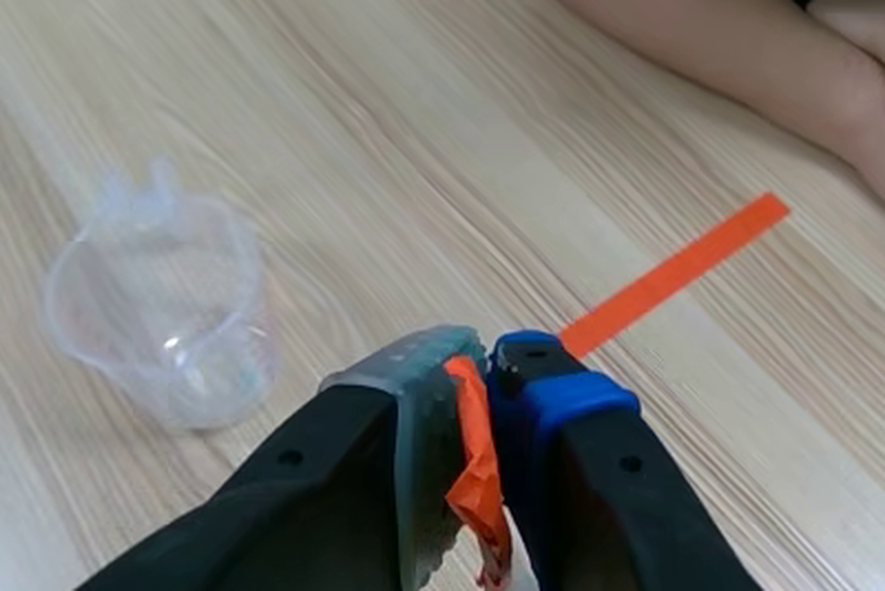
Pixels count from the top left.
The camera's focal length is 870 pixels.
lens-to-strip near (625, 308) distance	48.0 cm
